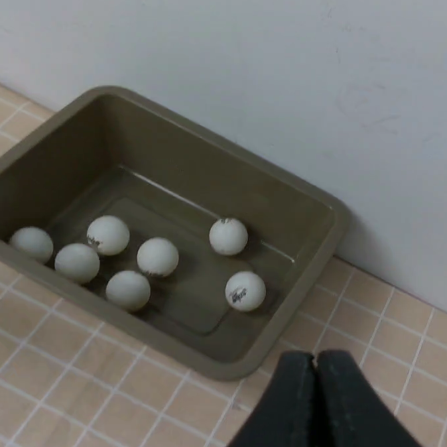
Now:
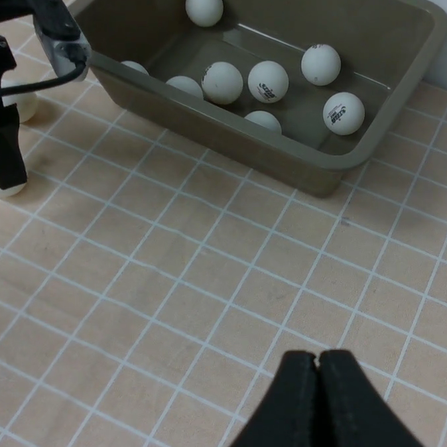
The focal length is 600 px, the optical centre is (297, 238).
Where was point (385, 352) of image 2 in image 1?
out of view
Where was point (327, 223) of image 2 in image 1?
[218, 407]
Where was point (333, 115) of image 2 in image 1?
[235, 296]
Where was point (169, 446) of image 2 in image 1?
out of view
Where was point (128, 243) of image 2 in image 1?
[10, 424]
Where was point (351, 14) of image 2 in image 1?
[260, 193]
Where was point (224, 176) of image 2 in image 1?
[120, 349]
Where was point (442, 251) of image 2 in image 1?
hidden
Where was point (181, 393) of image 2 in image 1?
out of view
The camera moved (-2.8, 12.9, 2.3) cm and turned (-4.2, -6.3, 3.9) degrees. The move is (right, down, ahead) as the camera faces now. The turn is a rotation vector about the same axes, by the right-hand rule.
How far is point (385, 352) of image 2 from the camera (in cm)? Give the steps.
Same point in image 1: out of view, so can't triangulate
Estimated depth ≈ 47.6 cm
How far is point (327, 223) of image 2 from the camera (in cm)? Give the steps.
Same point in image 1: (218, 407)
Lens distortion: small
With the camera's turn undone = (218, 407) rotated by (4.2, 6.3, -3.9) degrees = (295, 362)
Parallax in y = 362 - 223 = 139 px
Pixels from centre = 362 - 238 = 124 px
Depth = (focal length × move down - pixels from centre × move ahead) / parallax = (600 × 12.9 - 124 × 2.3) / 139 = (7740 - 285.2) / 139 = 7454.8 / 139 = 53.6 cm
